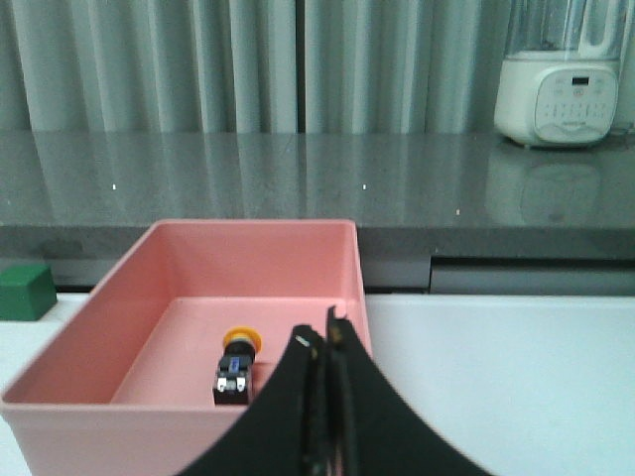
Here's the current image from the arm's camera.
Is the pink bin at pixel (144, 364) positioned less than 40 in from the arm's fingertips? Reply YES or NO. YES
